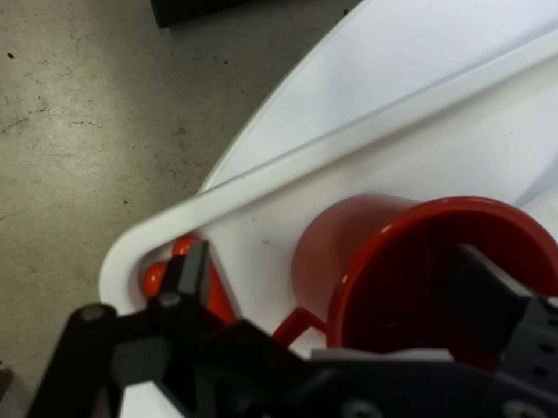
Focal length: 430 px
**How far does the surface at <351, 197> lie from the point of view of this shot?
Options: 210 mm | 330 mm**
210 mm

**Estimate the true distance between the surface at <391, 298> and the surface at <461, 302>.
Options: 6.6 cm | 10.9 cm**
6.6 cm

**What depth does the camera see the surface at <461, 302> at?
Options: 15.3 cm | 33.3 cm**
15.3 cm

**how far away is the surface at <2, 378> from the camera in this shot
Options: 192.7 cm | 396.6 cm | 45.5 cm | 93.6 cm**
93.6 cm

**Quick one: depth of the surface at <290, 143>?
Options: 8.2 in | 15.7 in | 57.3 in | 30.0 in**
8.2 in

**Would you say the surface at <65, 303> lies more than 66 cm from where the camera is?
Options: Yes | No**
Yes

